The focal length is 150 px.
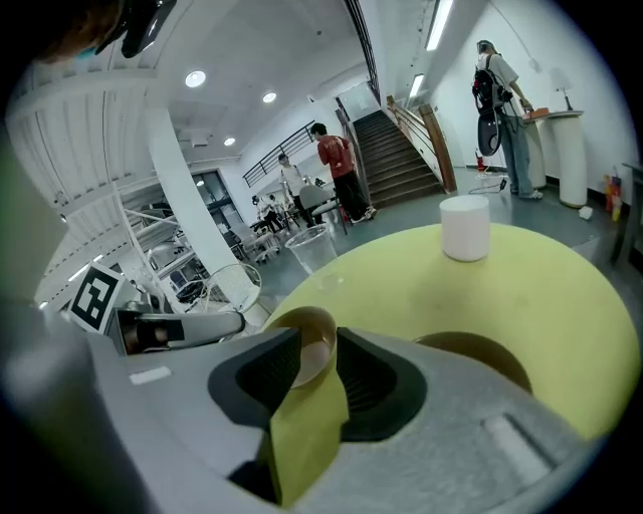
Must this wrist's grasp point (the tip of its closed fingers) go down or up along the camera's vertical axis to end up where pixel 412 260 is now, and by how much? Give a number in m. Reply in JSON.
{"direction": "up", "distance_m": 0.042}

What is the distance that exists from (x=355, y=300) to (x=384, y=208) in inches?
96.01

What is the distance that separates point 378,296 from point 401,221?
1.750 meters

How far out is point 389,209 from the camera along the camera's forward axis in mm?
2177

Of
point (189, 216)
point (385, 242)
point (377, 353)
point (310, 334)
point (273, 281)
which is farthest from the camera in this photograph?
point (273, 281)

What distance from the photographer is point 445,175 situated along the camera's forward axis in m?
1.606

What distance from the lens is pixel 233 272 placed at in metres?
1.363

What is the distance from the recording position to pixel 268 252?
276.1 cm

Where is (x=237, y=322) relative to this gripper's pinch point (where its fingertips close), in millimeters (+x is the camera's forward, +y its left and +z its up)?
(35, 79, -19)

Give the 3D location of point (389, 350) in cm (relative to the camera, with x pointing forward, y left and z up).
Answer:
(6.6, -3.6, -4.9)

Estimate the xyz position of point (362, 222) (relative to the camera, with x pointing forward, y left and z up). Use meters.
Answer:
(2.204, -0.653, 0.486)

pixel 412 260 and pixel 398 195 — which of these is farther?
pixel 398 195

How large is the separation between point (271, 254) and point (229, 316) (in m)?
2.807

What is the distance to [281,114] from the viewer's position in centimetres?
416.0

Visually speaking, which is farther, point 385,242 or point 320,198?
point 320,198

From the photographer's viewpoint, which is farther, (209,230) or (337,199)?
(337,199)

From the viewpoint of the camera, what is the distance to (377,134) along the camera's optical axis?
3.283m

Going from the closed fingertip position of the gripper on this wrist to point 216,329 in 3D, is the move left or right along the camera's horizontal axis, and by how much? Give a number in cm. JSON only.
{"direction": "left", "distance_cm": 9.4}

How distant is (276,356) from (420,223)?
180.1cm

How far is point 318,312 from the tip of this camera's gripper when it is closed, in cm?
9.5

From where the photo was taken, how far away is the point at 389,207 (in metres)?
2.241

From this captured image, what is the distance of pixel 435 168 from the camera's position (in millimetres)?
1950

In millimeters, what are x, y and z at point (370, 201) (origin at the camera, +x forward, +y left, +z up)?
(2488, -898, 932)

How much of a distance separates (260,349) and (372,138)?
476.9 centimetres

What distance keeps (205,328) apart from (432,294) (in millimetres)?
282

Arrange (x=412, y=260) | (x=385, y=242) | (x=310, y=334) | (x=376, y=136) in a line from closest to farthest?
(x=310, y=334) → (x=412, y=260) → (x=385, y=242) → (x=376, y=136)

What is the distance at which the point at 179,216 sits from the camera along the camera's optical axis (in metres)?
1.071
